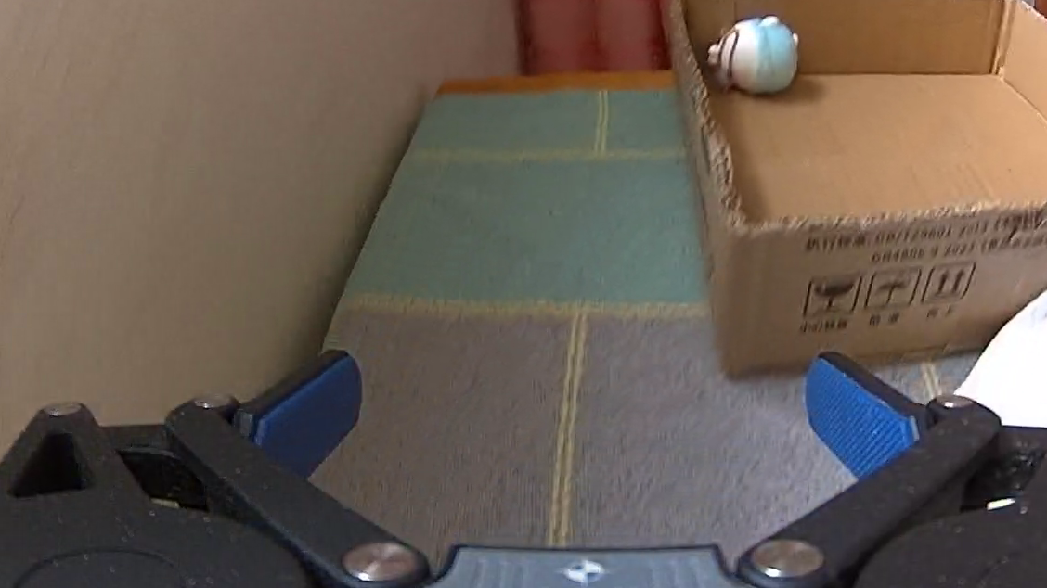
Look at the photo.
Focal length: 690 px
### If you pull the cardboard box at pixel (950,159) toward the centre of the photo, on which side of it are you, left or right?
left

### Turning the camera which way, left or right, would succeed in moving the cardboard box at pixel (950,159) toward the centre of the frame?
right

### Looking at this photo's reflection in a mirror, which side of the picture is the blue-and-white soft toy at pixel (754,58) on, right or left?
left

